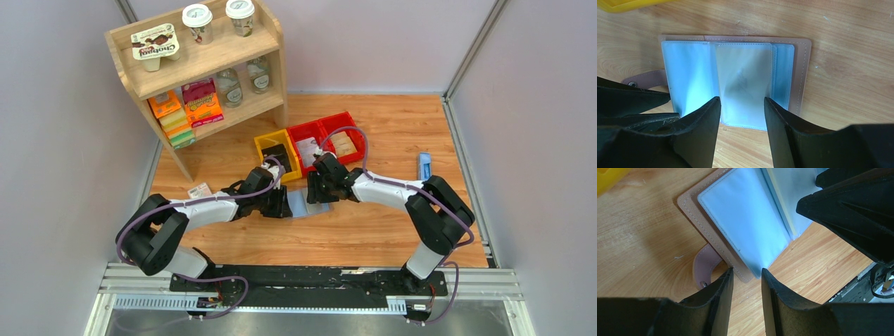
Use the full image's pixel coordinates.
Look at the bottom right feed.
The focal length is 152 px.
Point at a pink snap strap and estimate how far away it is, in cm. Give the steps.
Position in the image: (703, 264)
Edges: (696, 283), (713, 249)
Size in pixels = sqrt((713 - 696)^2 + (283 - 249)^2) = 38 px
True size: about 3.3 cm
Depth = focal length * true size / size in pixels = 152 * 3.3 / 38 = 13.2 cm
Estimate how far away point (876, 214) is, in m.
0.097
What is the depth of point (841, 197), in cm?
10.3
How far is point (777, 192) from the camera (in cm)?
13.6
